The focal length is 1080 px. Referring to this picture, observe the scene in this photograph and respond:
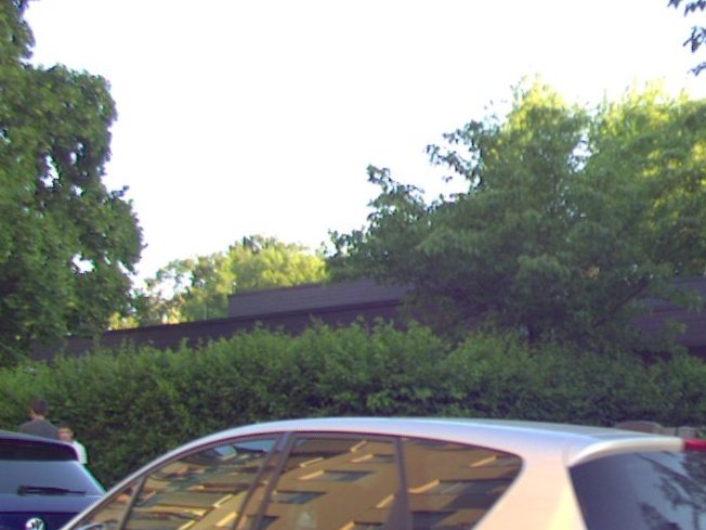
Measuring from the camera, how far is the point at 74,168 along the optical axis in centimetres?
2487

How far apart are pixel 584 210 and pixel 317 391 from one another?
4.41 meters

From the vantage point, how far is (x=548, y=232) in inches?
553

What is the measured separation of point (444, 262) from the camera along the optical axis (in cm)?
1422

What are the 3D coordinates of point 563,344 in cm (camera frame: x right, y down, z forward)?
(284, 103, 1429)

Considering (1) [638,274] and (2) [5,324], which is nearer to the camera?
(1) [638,274]

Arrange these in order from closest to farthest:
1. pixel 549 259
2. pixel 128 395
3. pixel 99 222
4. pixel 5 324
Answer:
pixel 549 259
pixel 128 395
pixel 5 324
pixel 99 222

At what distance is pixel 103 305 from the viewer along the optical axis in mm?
24560

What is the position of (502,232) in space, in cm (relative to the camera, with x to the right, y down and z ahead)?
(182, -38, 1298)

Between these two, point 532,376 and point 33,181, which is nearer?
point 532,376

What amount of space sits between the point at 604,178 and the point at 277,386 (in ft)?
16.4

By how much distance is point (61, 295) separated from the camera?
20.4 m

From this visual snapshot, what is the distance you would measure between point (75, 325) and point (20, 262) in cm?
207

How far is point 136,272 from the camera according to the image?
27674mm

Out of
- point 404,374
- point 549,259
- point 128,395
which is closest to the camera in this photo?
point 404,374

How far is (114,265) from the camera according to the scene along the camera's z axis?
26.8 meters

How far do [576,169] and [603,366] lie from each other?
8.04 ft

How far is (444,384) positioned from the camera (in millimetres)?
10925

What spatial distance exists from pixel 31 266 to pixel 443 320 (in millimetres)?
8807

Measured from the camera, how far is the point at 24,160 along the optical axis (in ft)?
71.1

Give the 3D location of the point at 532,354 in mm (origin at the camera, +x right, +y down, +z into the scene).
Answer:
(2080, 1001, 12315)

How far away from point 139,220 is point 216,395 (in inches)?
653

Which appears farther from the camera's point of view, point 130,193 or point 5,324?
point 130,193
